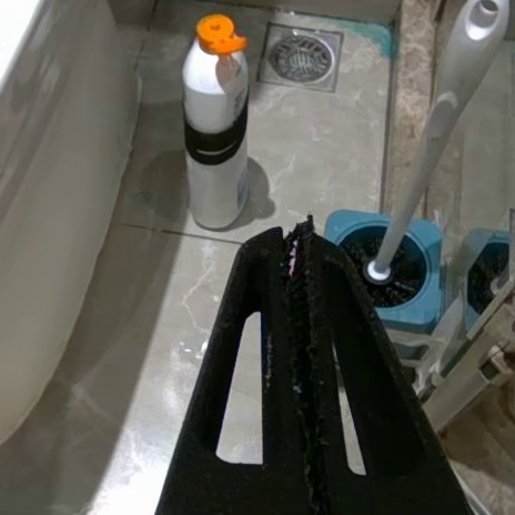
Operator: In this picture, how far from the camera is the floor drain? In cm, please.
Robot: 90.5 cm
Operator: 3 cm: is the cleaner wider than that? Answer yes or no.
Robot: yes
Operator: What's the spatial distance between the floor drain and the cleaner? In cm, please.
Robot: 32.0 cm
